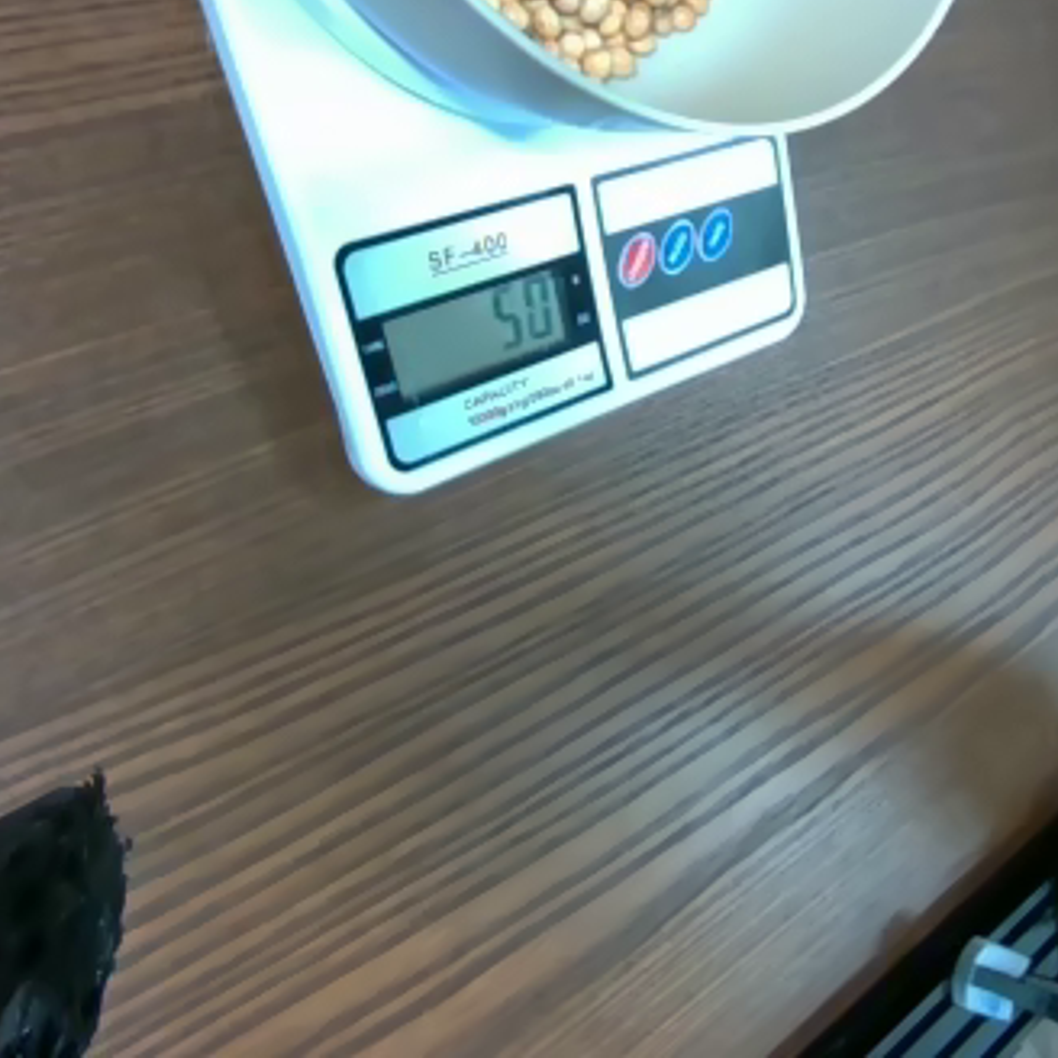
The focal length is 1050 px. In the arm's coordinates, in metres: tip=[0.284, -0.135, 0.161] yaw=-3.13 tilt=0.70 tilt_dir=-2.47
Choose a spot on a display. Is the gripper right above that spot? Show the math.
Display: at (459, 337)
Spot straight below the gripper: (206, 587)
Offset right in the image ≈ 0.056 m
Offset up in the image ≈ 0.059 m
Image right, in the arm's axes = (cos(yaw), sin(yaw)) = (cos(-3.13), sin(-3.13)) = (-1.000, -0.012)
Image up, in the arm's axes = (-sin(yaw), cos(yaw)) = (0.012, -1.000)
Move = offset right × image right + offset up × image up = 0.056 × (-1.000, -0.012) + 0.059 × (0.012, -1.000) = (-0.055, -0.060) m
Target = tip + move = (0.284, -0.135) + (-0.055, -0.060) = (0.229, -0.195) m
Distance to move = √((-0.055)² + (-0.060)²) = 0.081 m
Lined up (within 0.02 m)? 0.081 ≥ 0.02, so no
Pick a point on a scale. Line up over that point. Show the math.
Scale: at (546, 266)
Spot straight below the gripper: (206, 587)
Offset right in the image ≈ 0.080 m
Offset up in the image ≈ 0.078 m
Image right, in the arm's axes = (cos(yaw), sin(yaw)) = (cos(-3.13), sin(-3.13)) = (-1.000, -0.012)
Image up, in the arm's axes = (-sin(yaw), cos(yaw)) = (0.012, -1.000)
Move = offset right × image right + offset up × image up = 0.080 × (-1.000, -0.012) + 0.078 × (0.012, -1.000) = (-0.079, -0.079) m
Target = tip + move = (0.284, -0.135) + (-0.079, -0.079) = (0.205, -0.214) m
Distance to move = √((-0.079)² + (-0.079)²) = 0.112 m
Lined up before moving (within 0.02 m)? 0.112 ≥ 0.02, so no
